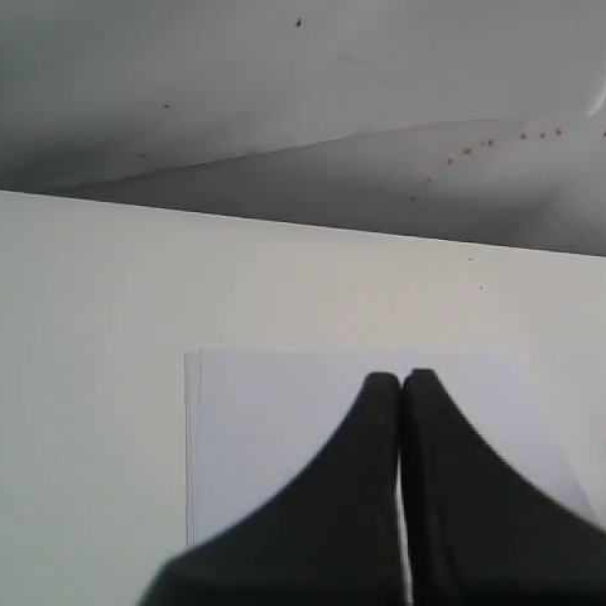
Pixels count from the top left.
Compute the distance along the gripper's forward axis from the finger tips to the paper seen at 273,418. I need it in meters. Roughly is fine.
0.30 m
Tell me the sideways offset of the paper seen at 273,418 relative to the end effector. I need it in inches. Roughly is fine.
4 in left
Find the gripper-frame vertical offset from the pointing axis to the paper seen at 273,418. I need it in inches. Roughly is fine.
8 in down
